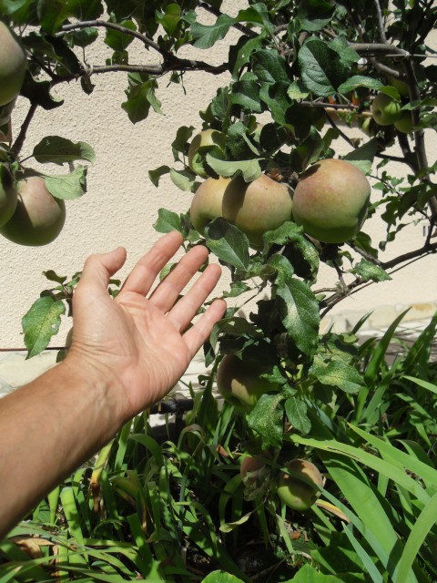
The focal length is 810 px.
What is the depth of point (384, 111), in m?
1.289
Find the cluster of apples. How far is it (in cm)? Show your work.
Pixel: (276, 200)
Edge pixels: (196, 191), (367, 208)
Span in the image = sqrt((367 - 196)^2 + (208 - 191)^2) = 172 px
Physical span: about 18.4 cm
Depth = focal length * physical span / span in the image = 810 * 18.4 / 172 = 86.7 cm
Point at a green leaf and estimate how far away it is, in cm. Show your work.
Pixel: (297, 308)
Edge pixels: (278, 256), (311, 353)
Span in the image = sqrt((311 - 278)^2 + (353 - 256)^2) = 102 px
Physical span: about 10.5 cm
Depth = focal length * physical span / span in the image = 810 * 10.5 / 102 = 83.4 cm
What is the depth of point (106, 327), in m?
1.022
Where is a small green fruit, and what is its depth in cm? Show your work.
Pixel: (242, 382)
Edge pixels: (218, 364), (260, 394)
Span in the image = sqrt((260 - 218)^2 + (394 - 364)^2) = 52 px
Physical span: about 6.4 cm
Depth = focal length * physical span / span in the image = 810 * 6.4 / 52 = 99.7 cm
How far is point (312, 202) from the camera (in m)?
0.848
